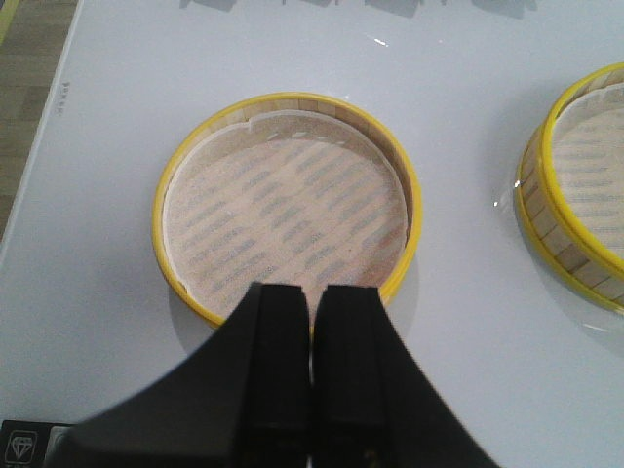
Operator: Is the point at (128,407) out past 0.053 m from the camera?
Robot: Yes
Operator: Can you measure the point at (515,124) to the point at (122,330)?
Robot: 0.422 m
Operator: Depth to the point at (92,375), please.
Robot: 0.406 m
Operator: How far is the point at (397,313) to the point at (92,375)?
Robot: 0.264 m
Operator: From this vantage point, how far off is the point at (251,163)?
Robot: 0.451 m
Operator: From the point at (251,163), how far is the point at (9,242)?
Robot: 0.244 m
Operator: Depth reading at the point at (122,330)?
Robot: 0.421 m
